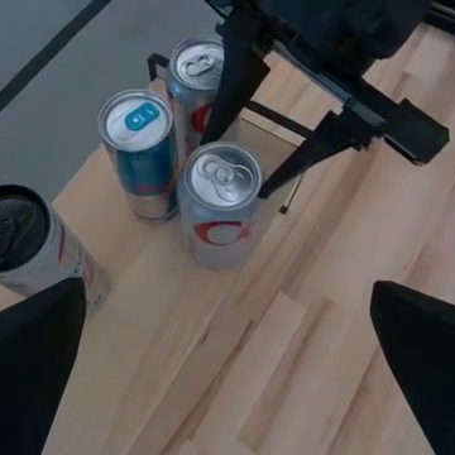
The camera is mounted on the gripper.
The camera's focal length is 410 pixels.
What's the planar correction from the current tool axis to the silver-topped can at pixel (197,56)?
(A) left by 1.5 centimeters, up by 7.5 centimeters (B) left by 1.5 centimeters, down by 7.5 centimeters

A

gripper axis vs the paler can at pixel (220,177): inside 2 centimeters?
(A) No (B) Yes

B

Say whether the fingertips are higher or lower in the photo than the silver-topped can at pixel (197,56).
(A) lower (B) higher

A

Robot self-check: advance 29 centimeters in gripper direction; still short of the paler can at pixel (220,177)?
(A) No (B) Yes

A

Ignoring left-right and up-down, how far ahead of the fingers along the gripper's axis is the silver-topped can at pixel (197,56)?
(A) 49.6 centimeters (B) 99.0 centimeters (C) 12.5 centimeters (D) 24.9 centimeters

D

